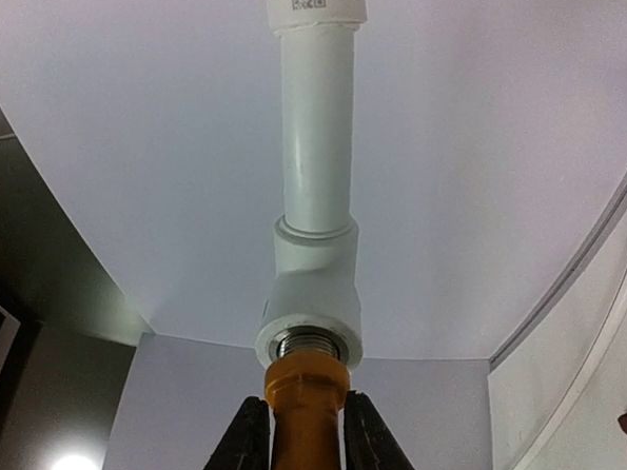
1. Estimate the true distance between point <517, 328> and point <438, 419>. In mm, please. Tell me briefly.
About 297 millimetres apart.
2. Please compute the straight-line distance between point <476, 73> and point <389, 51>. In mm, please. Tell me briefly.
It comes to 94 millimetres.
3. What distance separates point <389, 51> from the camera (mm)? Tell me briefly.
I'd say 321 millimetres.
